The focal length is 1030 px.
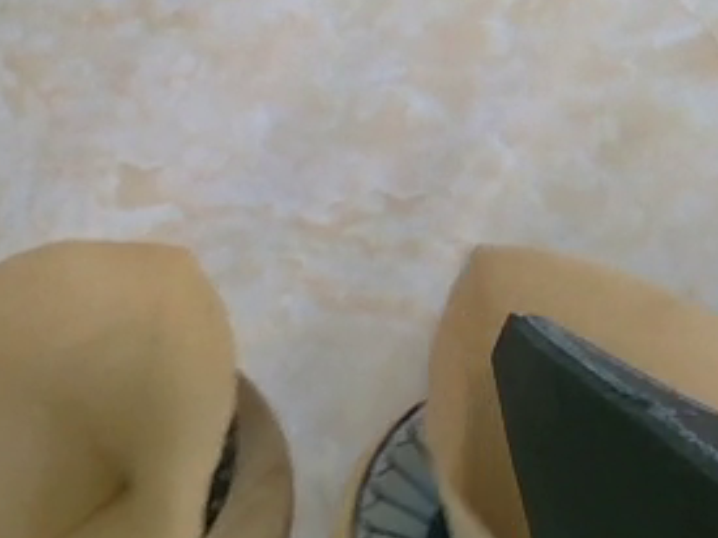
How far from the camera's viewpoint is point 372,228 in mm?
530

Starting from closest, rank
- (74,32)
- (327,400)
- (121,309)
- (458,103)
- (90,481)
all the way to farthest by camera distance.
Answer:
(121,309)
(90,481)
(327,400)
(458,103)
(74,32)

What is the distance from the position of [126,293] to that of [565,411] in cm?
19.1

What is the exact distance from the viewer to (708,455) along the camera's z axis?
9.9 cm

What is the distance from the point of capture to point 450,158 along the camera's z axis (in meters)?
0.534

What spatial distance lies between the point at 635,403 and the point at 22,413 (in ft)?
0.762

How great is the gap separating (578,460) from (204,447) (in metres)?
0.167

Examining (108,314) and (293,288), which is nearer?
(108,314)

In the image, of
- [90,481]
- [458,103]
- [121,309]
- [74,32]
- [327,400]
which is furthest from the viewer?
[74,32]

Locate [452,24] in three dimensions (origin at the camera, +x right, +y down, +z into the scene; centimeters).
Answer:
(5.0, -13.3, 56.2)

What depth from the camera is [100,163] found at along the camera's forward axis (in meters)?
0.579

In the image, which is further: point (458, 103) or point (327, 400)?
point (458, 103)

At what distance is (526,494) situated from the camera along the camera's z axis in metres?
0.143

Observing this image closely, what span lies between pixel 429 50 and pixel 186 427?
1.080 ft

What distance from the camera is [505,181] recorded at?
0.524 metres

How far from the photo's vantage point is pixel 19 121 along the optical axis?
60.3 cm

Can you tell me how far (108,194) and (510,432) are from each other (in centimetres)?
45.6

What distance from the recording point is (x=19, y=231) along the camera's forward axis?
22.62 inches

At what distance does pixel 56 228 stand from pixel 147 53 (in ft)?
0.395

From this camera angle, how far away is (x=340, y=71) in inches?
22.32

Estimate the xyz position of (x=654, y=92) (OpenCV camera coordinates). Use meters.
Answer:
(0.144, -0.088, 0.524)

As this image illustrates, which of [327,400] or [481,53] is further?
[481,53]

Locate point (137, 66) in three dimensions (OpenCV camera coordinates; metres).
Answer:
(-0.133, -0.122, 0.599)
